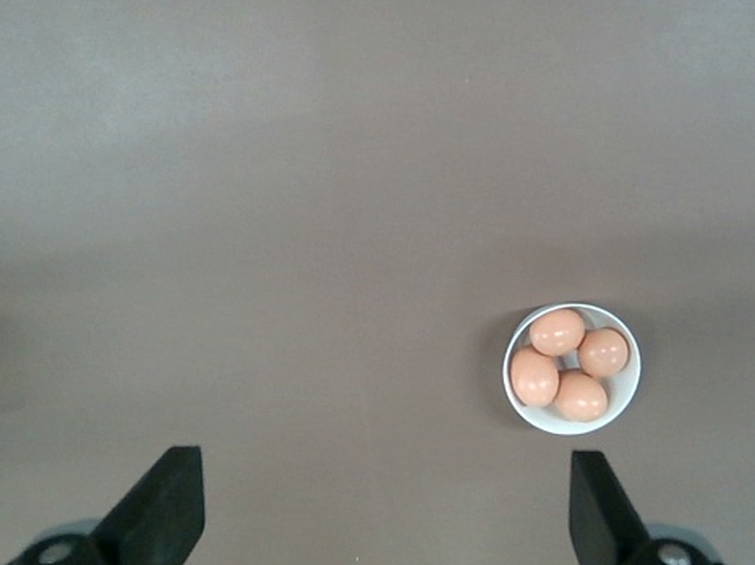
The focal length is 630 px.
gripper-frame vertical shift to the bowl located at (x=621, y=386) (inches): down 4
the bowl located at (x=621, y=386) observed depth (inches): 21
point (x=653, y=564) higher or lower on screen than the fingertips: lower
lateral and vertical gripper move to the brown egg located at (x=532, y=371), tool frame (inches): right 4, down 4
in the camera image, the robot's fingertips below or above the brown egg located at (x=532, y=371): below
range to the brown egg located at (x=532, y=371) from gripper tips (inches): 15
